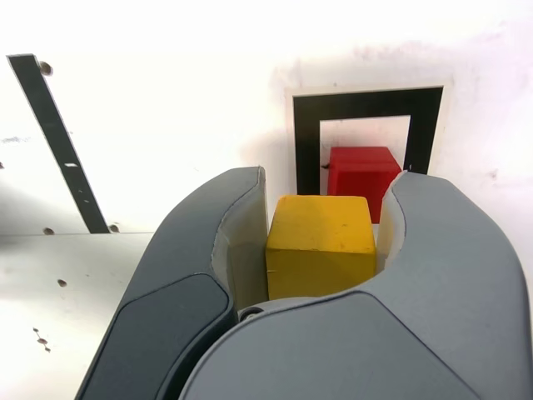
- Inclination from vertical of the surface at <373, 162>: 2 degrees
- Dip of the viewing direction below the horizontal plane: 58 degrees
